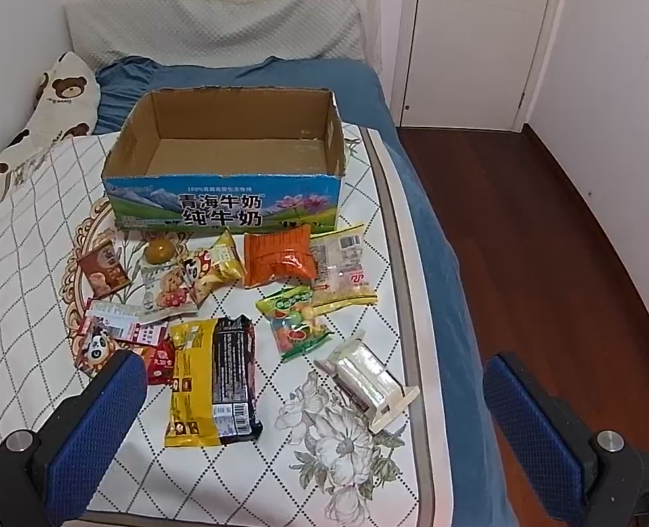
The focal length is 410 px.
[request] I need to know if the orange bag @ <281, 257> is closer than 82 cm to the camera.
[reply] yes
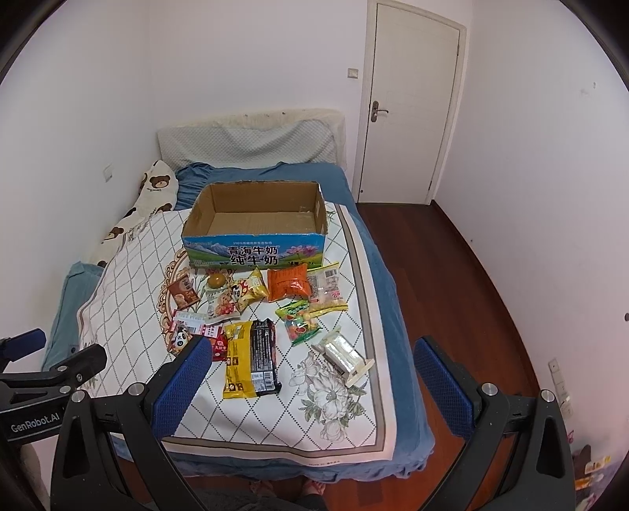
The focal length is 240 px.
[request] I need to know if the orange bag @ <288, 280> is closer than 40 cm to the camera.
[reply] no
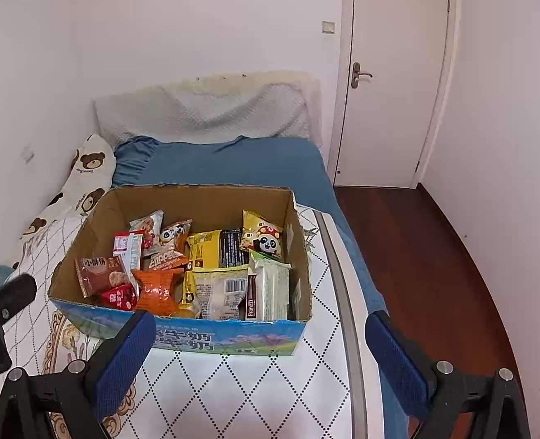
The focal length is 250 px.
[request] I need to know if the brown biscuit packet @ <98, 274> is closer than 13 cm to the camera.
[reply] no
